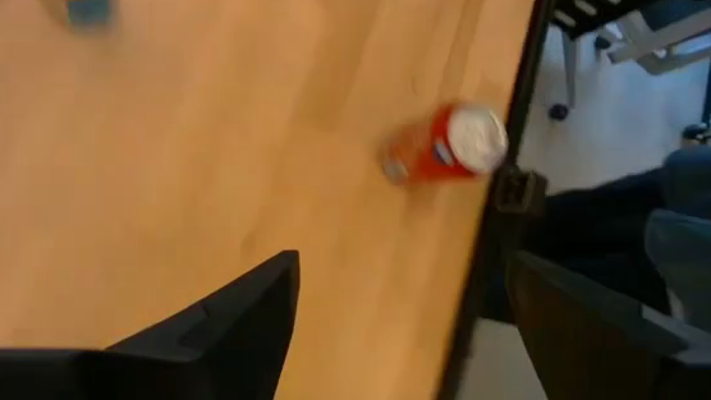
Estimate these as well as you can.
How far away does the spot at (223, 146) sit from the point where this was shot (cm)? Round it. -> About 37 centimeters
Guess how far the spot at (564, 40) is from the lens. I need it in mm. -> About 1583 millimeters
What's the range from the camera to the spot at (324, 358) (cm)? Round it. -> About 39 centimeters
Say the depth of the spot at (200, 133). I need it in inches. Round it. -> About 14 inches
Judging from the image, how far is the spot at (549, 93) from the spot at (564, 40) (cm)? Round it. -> About 21 centimeters
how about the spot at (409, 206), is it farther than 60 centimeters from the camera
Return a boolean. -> False
